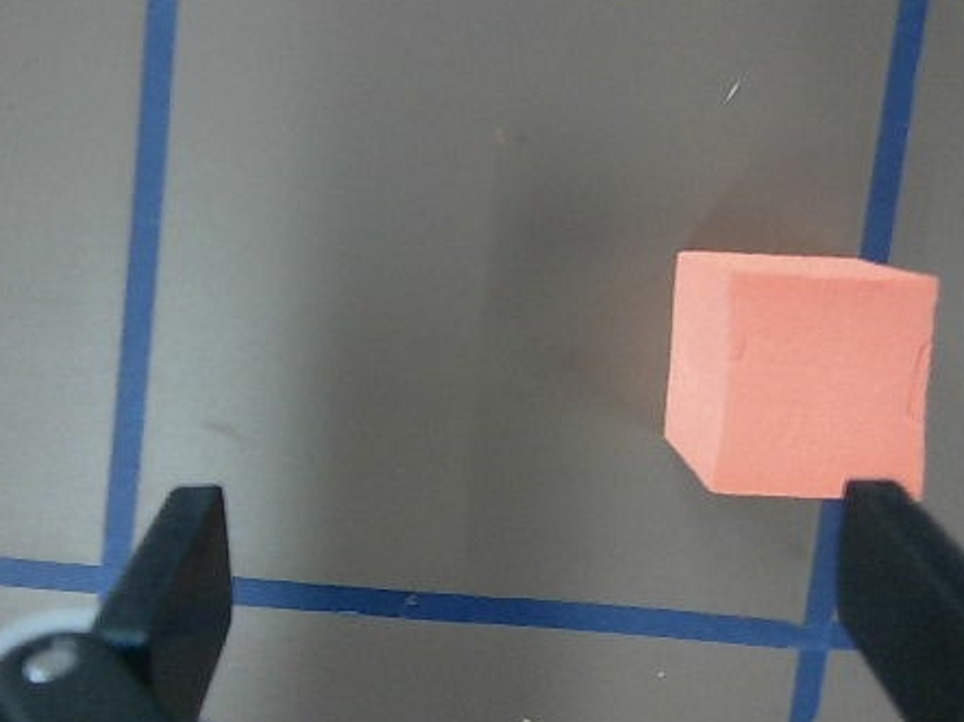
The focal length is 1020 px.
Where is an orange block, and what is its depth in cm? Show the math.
Location: (799, 351)
Endpoints: (671, 368), (925, 384)
Size in the image = sqrt((925 - 671)**2 + (384 - 368)**2) = 255 px
Physical size ~ 7.6 cm
Depth = focal length * physical size / size in the image = 1020 * 7.6 / 255 = 30.4 cm
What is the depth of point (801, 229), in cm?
33.7
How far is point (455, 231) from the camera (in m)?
0.334
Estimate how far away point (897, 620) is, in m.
0.124
